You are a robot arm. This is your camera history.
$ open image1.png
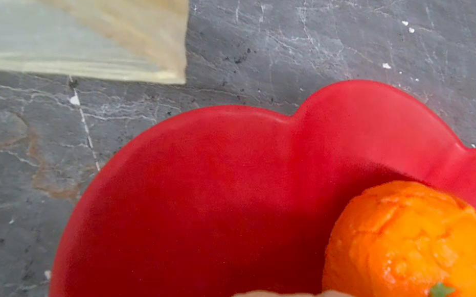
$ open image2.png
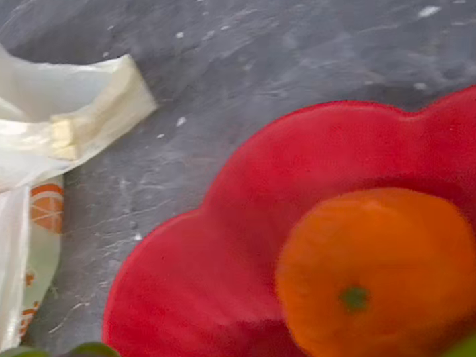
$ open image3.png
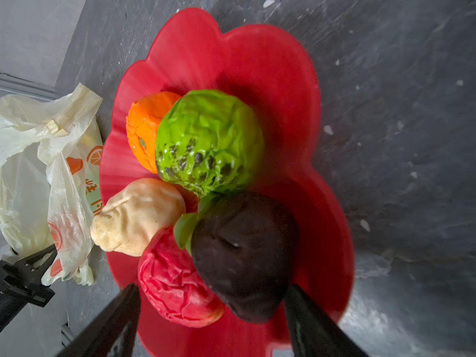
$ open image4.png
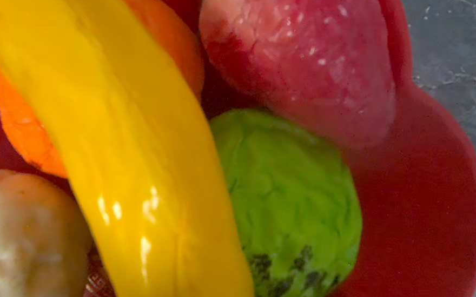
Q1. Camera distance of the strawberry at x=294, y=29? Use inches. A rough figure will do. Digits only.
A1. 4

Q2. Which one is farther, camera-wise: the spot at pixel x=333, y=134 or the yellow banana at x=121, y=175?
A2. spot at pixel x=333, y=134

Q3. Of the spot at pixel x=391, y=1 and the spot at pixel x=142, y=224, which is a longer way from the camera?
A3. spot at pixel x=391, y=1

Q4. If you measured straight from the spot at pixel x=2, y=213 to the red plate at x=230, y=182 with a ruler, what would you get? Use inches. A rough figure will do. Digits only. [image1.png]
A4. 3

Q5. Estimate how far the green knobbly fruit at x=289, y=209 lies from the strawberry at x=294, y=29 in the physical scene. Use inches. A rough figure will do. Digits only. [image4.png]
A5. 2

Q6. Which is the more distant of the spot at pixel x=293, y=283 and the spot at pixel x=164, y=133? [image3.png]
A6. spot at pixel x=164, y=133

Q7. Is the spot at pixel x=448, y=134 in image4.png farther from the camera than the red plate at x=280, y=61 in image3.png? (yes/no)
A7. yes

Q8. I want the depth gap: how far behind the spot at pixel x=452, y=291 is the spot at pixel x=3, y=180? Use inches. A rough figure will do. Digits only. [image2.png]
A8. 3

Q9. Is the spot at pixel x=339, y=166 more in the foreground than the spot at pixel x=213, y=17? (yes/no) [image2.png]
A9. yes

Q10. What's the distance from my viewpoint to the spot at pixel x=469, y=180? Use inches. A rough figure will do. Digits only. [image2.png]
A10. 8

